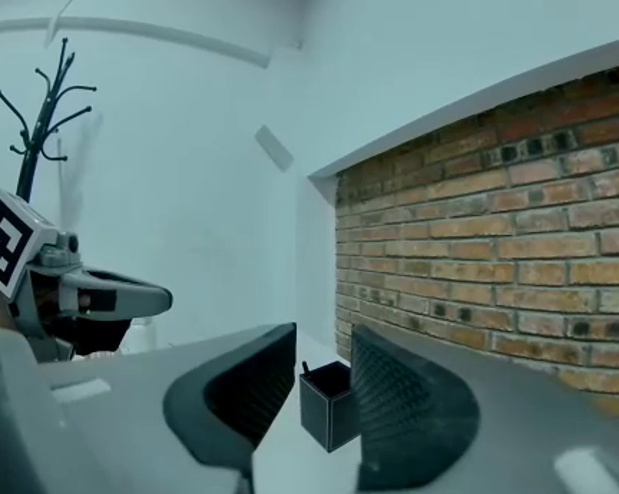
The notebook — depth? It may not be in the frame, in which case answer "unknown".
unknown
Does this frame include the pen holder?
Yes.
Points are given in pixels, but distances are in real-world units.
Now find how far the spot at pixel [199, 224] is from the spot at pixel [212, 307].
13.5 in.
